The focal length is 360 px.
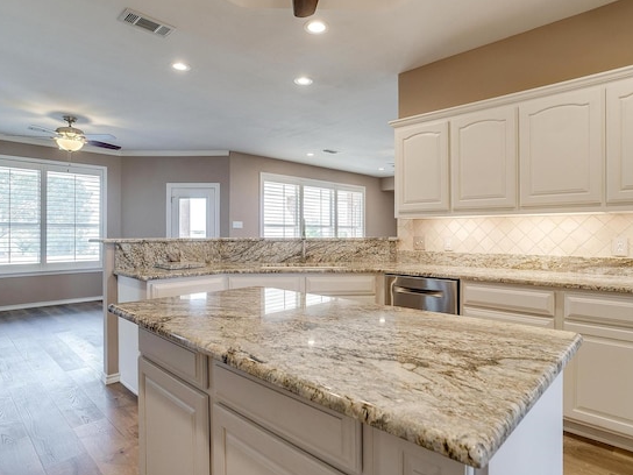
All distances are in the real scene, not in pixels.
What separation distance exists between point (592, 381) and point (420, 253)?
1.66 m

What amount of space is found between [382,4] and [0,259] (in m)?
6.58

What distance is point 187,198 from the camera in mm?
6850

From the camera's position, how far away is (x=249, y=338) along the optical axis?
1.07 m

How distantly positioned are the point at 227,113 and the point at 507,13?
3.25m

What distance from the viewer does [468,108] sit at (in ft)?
9.04

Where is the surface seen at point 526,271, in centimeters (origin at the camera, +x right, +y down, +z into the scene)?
(155, 25, 260)

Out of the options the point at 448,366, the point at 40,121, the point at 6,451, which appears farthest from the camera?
the point at 40,121

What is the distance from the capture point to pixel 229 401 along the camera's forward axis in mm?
1085

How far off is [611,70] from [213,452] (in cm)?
296

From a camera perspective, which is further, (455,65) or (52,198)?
(52,198)

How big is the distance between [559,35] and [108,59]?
3.55m

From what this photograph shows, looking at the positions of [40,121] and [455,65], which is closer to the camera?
[455,65]

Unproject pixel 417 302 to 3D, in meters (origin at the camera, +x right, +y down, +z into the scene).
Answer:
(0.77, 0.49, 2.72)

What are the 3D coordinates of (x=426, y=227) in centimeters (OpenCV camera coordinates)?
(104, -9, 337)

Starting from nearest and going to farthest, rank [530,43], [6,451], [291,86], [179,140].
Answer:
[6,451] < [530,43] < [291,86] < [179,140]

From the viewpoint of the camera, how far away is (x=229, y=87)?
379 centimetres

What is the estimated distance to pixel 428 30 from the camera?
2593 millimetres

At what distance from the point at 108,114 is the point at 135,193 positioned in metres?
2.39

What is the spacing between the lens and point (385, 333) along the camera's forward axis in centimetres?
110

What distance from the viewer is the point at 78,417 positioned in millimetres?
2561

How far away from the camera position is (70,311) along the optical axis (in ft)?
19.2

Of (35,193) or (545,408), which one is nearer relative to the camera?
(545,408)
